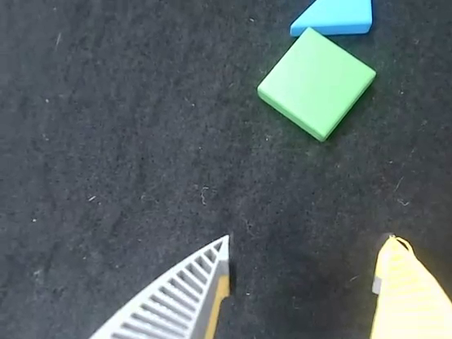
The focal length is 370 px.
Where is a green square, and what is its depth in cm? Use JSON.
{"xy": [317, 82], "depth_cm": 15.4}
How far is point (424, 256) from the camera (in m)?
0.146
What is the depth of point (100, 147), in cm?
16.7
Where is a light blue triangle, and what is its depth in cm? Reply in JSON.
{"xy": [334, 19], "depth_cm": 16.1}
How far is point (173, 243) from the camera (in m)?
0.157
